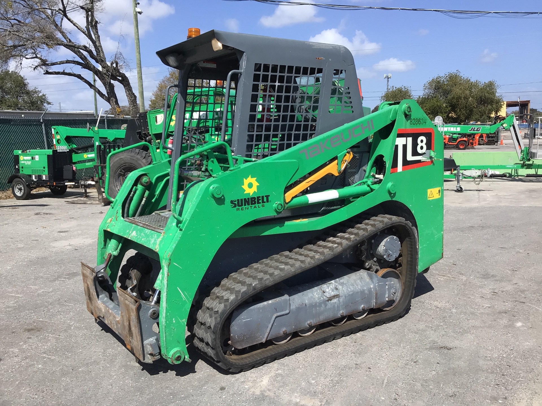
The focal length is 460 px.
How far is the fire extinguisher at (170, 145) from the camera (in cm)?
783.2
